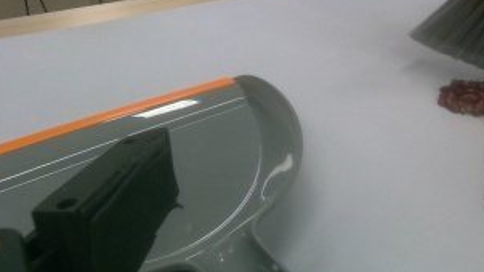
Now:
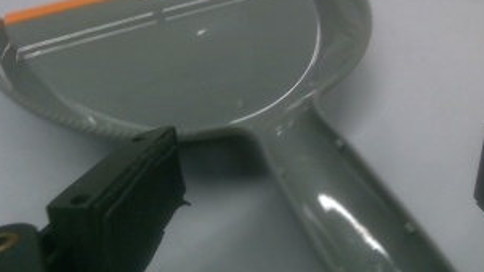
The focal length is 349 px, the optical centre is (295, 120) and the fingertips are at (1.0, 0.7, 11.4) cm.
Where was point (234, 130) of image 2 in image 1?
[177, 266]
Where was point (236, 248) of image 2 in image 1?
out of view
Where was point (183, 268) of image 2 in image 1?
out of view
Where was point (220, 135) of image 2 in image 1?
out of view
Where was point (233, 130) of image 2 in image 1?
[176, 266]
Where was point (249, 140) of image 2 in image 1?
out of view
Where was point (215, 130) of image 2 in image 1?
[159, 269]
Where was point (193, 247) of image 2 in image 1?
out of view
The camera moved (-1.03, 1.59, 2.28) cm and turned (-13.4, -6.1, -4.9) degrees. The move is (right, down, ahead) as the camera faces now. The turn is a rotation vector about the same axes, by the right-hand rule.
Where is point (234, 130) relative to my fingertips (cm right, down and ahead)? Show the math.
Match in image 1: (177, 266)
Lens distortion: too large to triangulate
Depth ~ 14.9 cm
Right of the camera = (x - centre x) * depth / focal length = (234 - 295) * 14.9 / 349 = -2.6 cm
Down from the camera = (y - centre y) * depth / focal length = (130 - 120) * 14.9 / 349 = 0.4 cm
Offset = (right, down, depth) - fingertips = (-2.6, 0.4, 14.9) - (1.0, 0.7, 11.4) = (-3.6, -0.3, 3.5) cm
Between the fingers? no
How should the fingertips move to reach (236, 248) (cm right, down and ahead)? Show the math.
Match in image 1: out of view, so can't triangulate
Depth ~ 12.7 cm
Right of the camera = (x - centre x) * depth / focal length = (236 - 295) * 12.7 / 349 = -2.1 cm
Down from the camera = (y - centre y) * depth / focal length = (248 - 120) * 12.7 / 349 = 4.7 cm
Offset = (right, down, depth) - fingertips = (-2.1, 4.7, 12.7) - (1.0, 0.7, 11.4) = (-3.1, 4.0, 1.3) cm
Between the fingers? no
